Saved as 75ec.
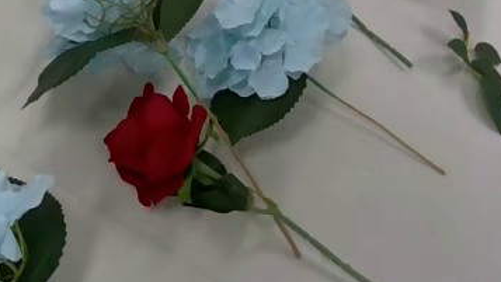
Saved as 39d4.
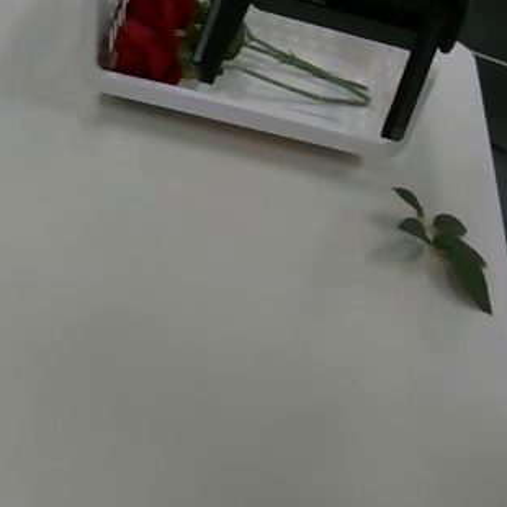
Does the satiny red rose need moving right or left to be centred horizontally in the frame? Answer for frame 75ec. Right.
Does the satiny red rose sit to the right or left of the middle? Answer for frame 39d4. Left.
